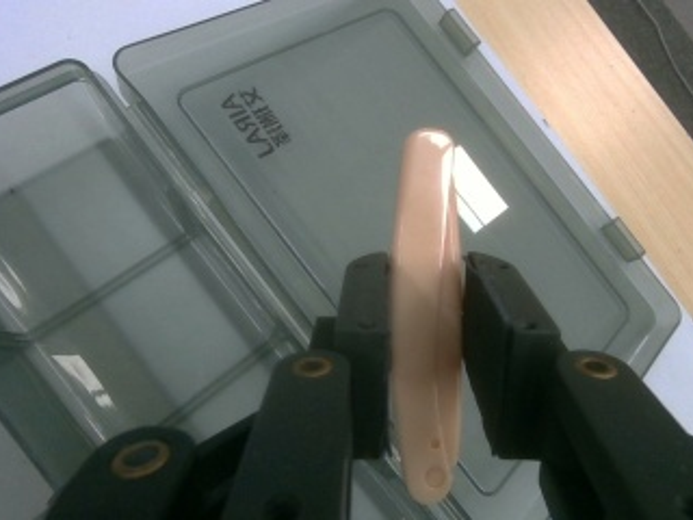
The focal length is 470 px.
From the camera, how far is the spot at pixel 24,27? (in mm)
Looks like 179 mm.
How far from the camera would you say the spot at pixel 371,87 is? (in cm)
It's 19.2 cm away.
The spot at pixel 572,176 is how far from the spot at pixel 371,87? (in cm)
Best guess: 9.6 cm.
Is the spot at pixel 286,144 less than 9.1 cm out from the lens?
no
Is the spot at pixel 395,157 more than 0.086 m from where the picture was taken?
yes
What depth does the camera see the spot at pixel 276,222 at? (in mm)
162 mm from the camera.
